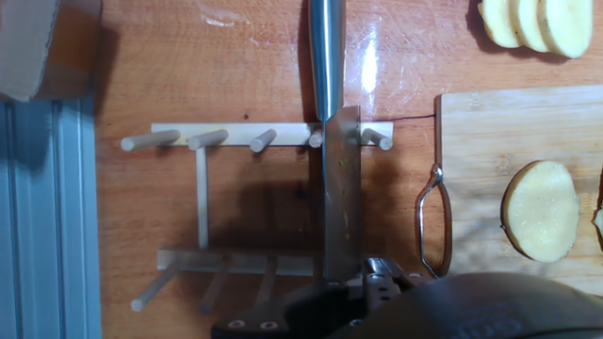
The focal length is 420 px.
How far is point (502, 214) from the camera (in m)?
0.371
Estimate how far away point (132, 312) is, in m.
0.415
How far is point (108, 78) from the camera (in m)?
0.387
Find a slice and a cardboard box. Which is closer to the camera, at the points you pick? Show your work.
Slice: at (541, 201), depth ≈ 35.8 cm
Cardboard box: at (49, 27), depth ≈ 25.3 cm
Compare the depths: 25.3 < 35.8
Closer to the camera: cardboard box
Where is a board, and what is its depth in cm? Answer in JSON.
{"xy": [512, 127], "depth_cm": 36.5}
